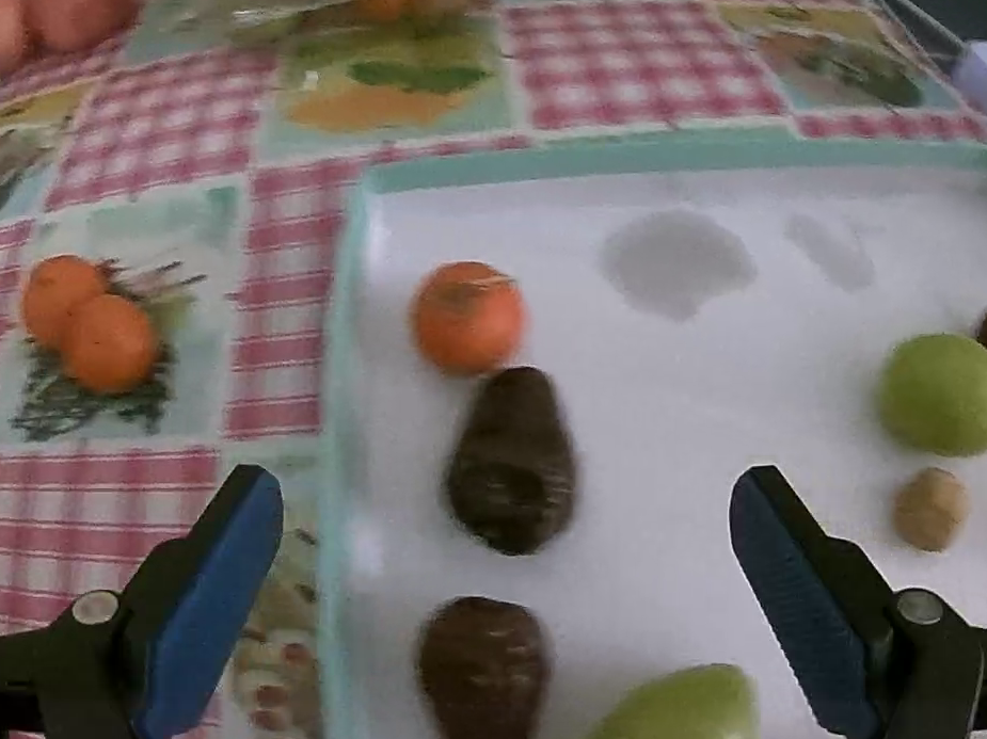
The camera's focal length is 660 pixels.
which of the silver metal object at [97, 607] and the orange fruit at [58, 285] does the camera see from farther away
orange fruit

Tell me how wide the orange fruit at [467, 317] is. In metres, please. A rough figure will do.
0.03

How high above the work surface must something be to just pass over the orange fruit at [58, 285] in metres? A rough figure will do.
0.03

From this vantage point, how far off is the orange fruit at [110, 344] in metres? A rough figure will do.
0.20

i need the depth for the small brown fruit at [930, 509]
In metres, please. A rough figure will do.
0.16

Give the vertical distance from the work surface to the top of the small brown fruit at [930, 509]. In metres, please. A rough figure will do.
0.02

